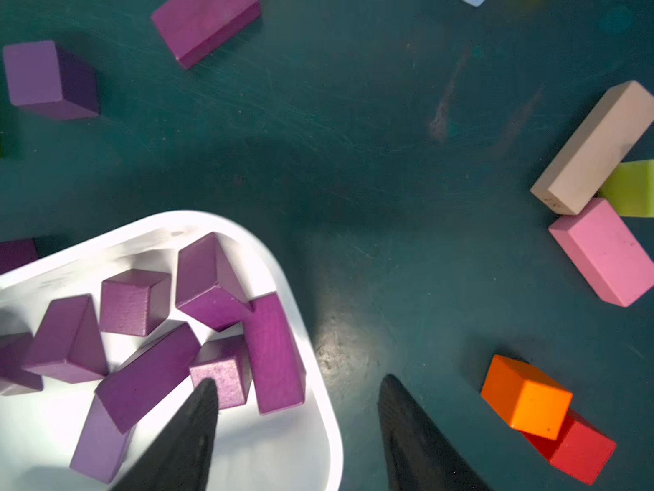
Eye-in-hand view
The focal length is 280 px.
If the end effector should aim straight at the tan block, what in-plane move is needed? Answer in centimetres. A rough figure will do.
right: 18, up: 7
Depth estimate for the stray purple brick seen at (64,356), please. Answer in centimetres. A rough figure will do.
16
How far is the oblong purple brick seen at (276,364) beyond where the jaws currently end, along the gripper axis? Answer in centimetres. A rough figure will do.
6
For alignment with the stray purple brick seen at (64,356), is a left correction of the hand required? Reply YES or NO.
YES
Robot, how far forward along the approach axis is the tan block from your fingertips? Answer in centimetres. A rough figure will do.
12
